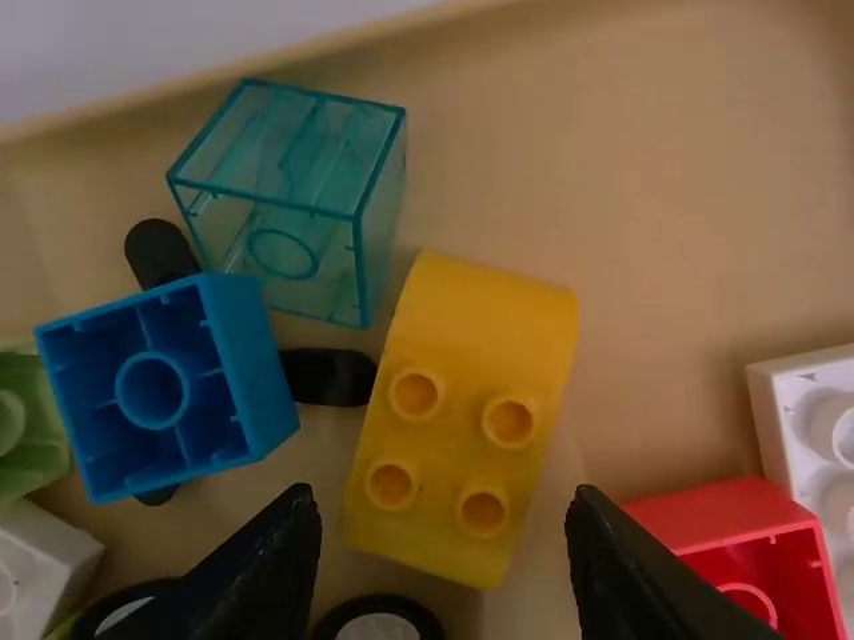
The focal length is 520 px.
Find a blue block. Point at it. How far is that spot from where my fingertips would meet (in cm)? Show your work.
Where the fingertips would meet: at (441, 513), depth ≈ 9.5 cm
Blue block: at (179, 387), depth ≈ 9.2 cm
Forward = object depth - fingertip depth = 9.2 - 9.5 = -0.3 cm
Right of the fingertips ≈ -4.7 cm
Down from the fingertips ≈ -2.3 cm
Straight-line distance = √(forward² + right² + down²) = √((-0.3)² + (-4.7)² + (-2.3)²) = 5.2 cm
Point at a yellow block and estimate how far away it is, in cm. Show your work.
Position in the image: (447, 442)
Opposite edges: (419, 570), (502, 271)
Size in pixels = √((502 - 419)² + (570 - 271)²) = 310 px
True size ≈ 5.7 cm
Depth = focal length · true size / size in pixels = 520 · 5.7 / 310 = 9.6 cm
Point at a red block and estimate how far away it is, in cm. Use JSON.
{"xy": [727, 535], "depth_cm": 8.9}
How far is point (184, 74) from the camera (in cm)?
11.1
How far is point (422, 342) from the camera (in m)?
0.090
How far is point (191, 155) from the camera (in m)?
0.089
